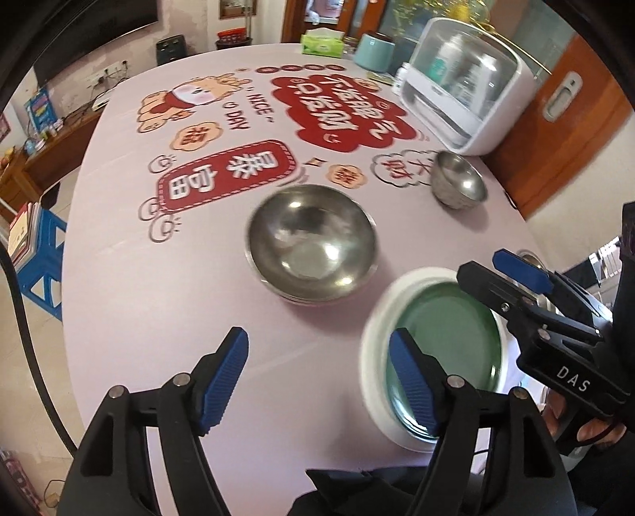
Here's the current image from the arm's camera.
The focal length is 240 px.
Input: From the viewpoint of this shot, is point column 155, row 270 under 10 cm away?
Output: no
Input: From the viewpoint of this shot, is point column 468, row 351 under 11 cm away?
Output: no
Input: From the viewpoint of this shot, is point column 346, row 341 under 32 cm away?
Output: yes
